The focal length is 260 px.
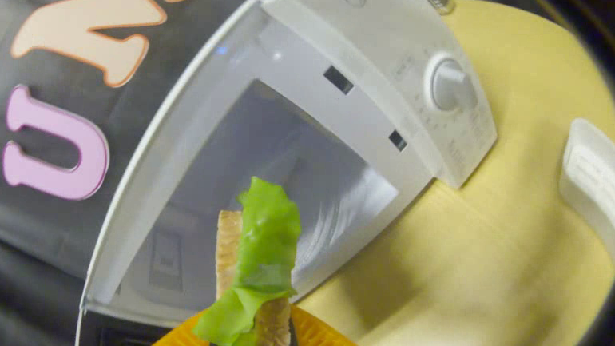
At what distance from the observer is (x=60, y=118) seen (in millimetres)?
330

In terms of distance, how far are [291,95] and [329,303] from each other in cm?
25.8

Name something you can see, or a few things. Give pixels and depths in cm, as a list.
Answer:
- microwave oven [377,58]: 12.6 cm

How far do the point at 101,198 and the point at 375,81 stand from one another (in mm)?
561

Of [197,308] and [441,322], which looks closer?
[441,322]

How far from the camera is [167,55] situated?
394 millimetres

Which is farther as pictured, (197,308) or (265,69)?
(197,308)

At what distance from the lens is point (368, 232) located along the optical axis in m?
0.258

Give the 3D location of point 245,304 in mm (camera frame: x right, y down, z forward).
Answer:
(-23, 59, 88)

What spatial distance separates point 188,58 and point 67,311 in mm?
797

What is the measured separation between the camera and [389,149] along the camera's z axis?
0.676ft

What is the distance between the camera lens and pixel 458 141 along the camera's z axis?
18.8 centimetres

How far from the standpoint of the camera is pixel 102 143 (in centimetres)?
40.0

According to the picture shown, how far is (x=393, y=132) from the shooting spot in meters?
0.196

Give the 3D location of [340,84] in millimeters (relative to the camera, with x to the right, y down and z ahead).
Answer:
(24, -65, 157)

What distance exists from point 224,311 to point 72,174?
56.0cm

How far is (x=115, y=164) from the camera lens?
0.428 metres

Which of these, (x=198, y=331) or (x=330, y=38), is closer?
(x=198, y=331)
